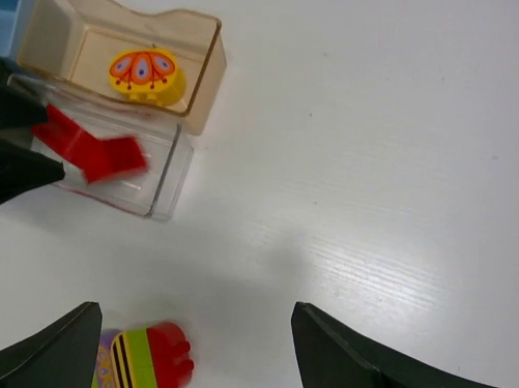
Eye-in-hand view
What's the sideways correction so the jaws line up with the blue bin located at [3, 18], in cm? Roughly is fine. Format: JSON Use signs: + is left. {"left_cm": 20}
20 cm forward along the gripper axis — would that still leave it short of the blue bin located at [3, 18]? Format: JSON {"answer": true}
